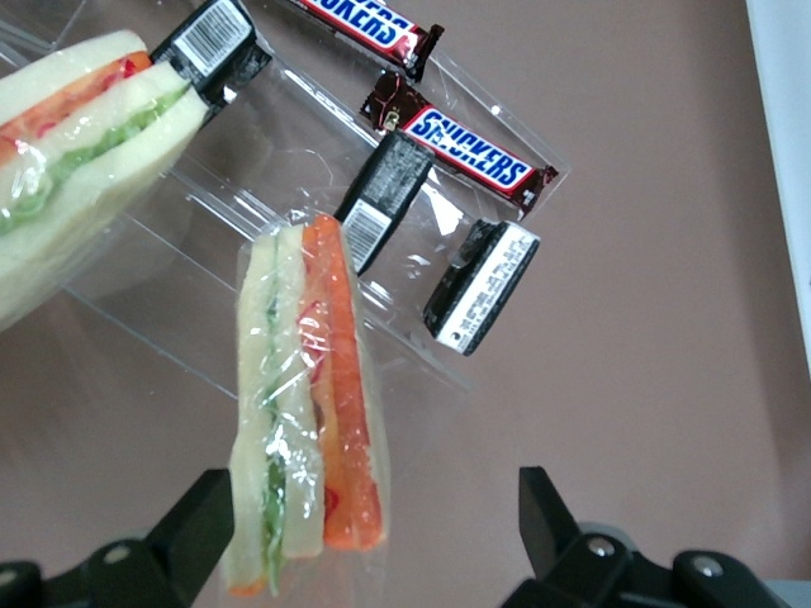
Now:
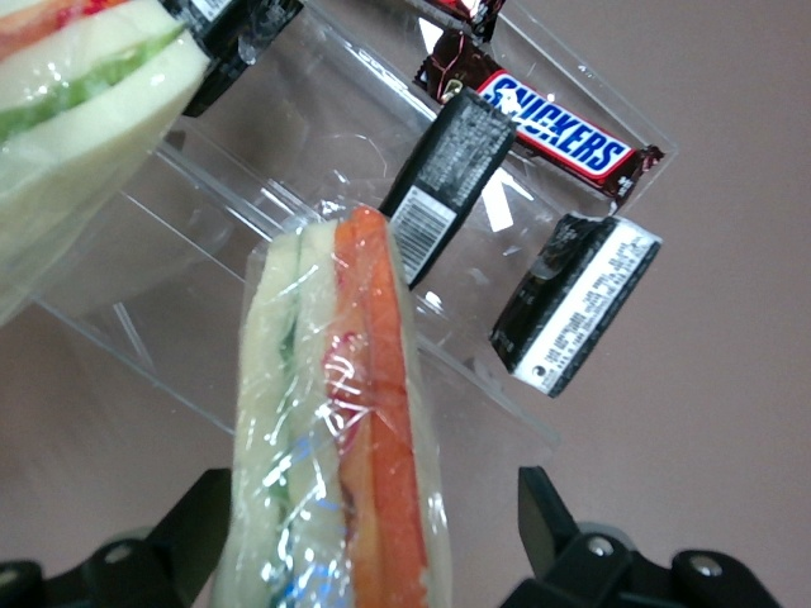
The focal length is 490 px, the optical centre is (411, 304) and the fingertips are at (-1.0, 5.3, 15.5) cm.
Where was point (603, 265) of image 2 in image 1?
[499, 256]
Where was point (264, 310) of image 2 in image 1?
[252, 289]
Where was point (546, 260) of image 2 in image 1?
[462, 254]
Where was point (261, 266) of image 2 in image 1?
[248, 258]
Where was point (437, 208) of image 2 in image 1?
[377, 215]
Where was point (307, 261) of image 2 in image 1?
[282, 254]
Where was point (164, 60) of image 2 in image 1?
[177, 109]
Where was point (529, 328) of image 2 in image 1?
[447, 304]
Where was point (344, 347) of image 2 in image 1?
[312, 311]
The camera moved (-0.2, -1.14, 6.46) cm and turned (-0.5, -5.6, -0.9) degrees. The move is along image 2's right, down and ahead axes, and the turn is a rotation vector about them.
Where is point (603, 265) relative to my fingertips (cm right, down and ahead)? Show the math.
Match in image 1: (499, 256)
Lens distortion: small
Without the rotation = (499, 256) rotated by (0.5, 5.6, 0.9) degrees = (550, 252)
Shift in x = 550 - 603 = -53 px
Pixels from centre = 550 - 411 = 139 px
Depth = (focal length * move right - pixels from centre * move ahead) / shift = (490 * (-0.2) - 139 * 6.46) / (-53) = (-98 - 897.94) / (-53) = -995.94 / (-53) = 18.8 cm
Right of the camera = (x - centre x) * depth / focal length = (603 - 411) * 18.8 / 490 = 7.4 cm
Down from the camera = (y - centre y) * depth / focal length = (265 - 304) * 18.8 / 490 = -1.5 cm
Offset = (right, down, depth) - fingertips = (7.4, -1.5, 18.8) - (-1.0, 5.3, 15.5) = (8.4, -6.8, 3.3) cm
Would the fingertips close on that exact spot? no
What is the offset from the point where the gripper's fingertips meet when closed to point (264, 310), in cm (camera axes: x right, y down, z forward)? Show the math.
Match in image 1: (252, 289)
Lens distortion: small
Without the rotation = (252, 289) rotated by (0.5, 5.6, 0.9) degrees = (304, 283)
Shift in x = 304 - 264 = 40 px
Pixels from centre = 304 - 411 = -107 px
Depth = (focal length * move right - pixels from centre * move ahead) / shift = (490 * (-0.2) - (-107) * 6.46) / 40 = (-98 - (-691.22)) / 40 = 593.22 / 40 = 14.8 cm
Right of the camera = (x - centre x) * depth / focal length = (264 - 411) * 14.8 / 490 = -4.4 cm
Down from the camera = (y - centre y) * depth / focal length = (310 - 304) * 14.8 / 490 = 0.2 cm
Offset = (right, down, depth) - fingertips = (-4.4, 0.2, 14.8) - (-1.0, 5.3, 15.5) = (-3.4, -5.1, -0.7) cm
Would the fingertips close on that exact spot? no
